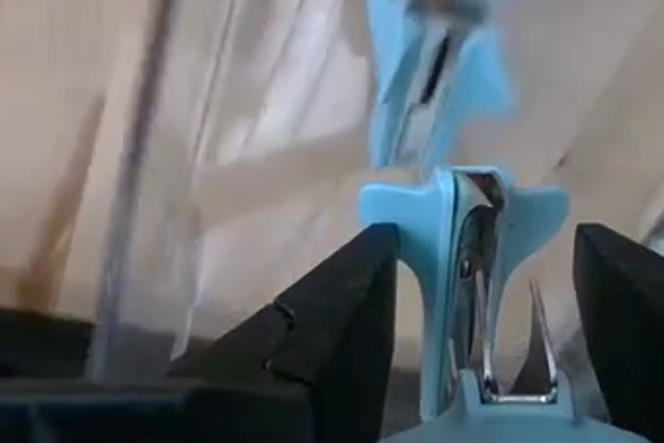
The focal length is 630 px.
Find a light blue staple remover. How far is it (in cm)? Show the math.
Location: (444, 82)
Edges: (378, 75), (507, 73)
Size in pixels = √((507 - 378)² + (75 - 73)²) = 129 px
Physical size ≈ 3.1 cm
Distance from the camera = focal length × physical size / size in pixels = 630 × 3.1 / 129 = 15.1 cm
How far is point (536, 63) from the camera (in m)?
0.181
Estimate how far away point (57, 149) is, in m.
0.171
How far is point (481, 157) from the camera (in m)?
0.195
